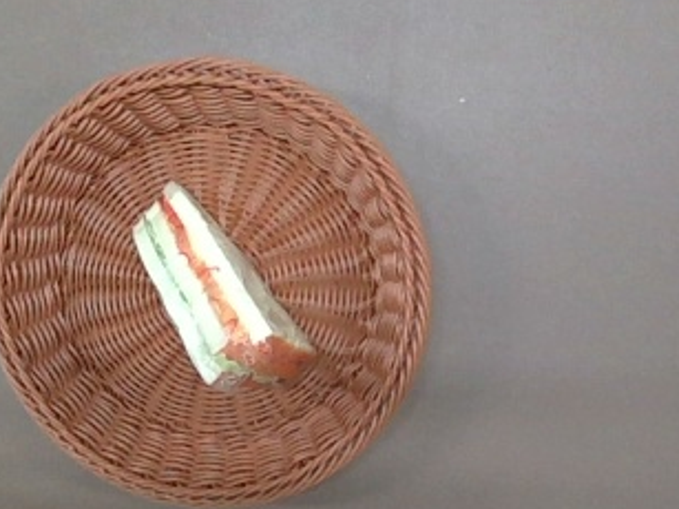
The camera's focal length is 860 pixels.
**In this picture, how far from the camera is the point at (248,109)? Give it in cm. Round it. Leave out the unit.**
57

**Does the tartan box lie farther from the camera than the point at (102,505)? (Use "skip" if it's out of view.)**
skip

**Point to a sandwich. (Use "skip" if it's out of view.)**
(217,288)

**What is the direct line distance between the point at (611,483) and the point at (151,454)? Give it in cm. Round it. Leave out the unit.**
34

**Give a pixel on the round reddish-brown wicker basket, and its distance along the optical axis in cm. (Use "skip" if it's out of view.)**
(78,377), 60 cm

